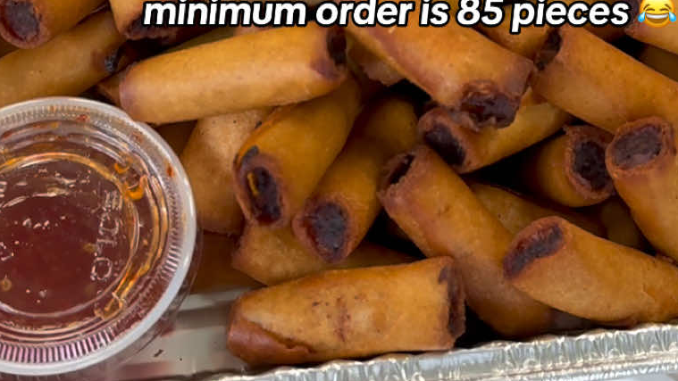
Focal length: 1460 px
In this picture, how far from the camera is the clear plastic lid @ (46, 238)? 389 mm
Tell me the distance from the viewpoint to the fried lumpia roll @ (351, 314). 383 mm
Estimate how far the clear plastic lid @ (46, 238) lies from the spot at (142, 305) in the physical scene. 33 mm
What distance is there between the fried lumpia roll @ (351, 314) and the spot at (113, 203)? 71 mm
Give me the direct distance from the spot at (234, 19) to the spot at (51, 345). 98 mm
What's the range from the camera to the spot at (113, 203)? 393 mm
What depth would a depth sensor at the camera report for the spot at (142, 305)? 381 mm
